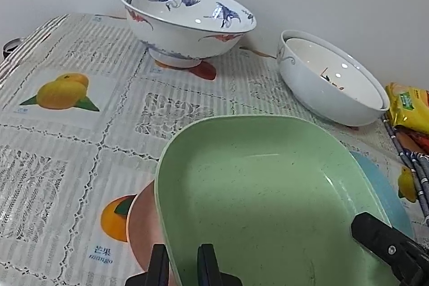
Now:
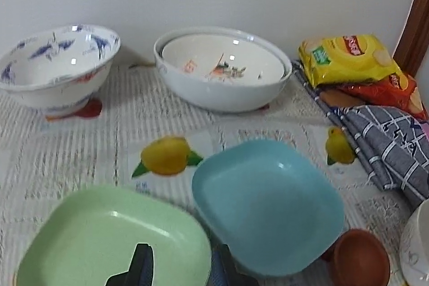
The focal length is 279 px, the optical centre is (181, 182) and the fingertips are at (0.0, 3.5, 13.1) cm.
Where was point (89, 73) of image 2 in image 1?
[232, 34]
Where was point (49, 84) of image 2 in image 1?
[185, 25]
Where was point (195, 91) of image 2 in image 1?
[312, 89]
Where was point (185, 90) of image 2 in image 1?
[304, 84]
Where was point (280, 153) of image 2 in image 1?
[371, 172]
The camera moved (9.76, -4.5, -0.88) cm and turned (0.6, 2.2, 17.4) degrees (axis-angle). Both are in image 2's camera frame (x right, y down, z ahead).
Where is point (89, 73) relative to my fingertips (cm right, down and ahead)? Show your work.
In image 1: (232, 34)
Lens distortion: too large to triangulate
Depth by eye ≈ 28.4 cm
Right of the camera ≈ -10.4 cm
Down from the camera ≈ -12.3 cm
Offset = (right, down, depth) − fingertips = (-10.4, -12.3, 28.4) − (0.0, 3.5, 13.1) = (-10.4, -15.8, 15.3) cm
Between the fingers? no
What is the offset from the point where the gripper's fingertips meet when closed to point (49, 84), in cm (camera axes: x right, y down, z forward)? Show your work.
In image 1: (185, 25)
Lens distortion: too large to triangulate
Depth by eye ≈ 26.3 cm
Right of the camera ≈ -14.3 cm
Down from the camera ≈ -10.6 cm
Offset = (right, down, depth) − fingertips = (-14.3, -10.6, 26.3) − (0.0, 3.5, 13.1) = (-14.3, -14.1, 13.2) cm
Between the fingers? no
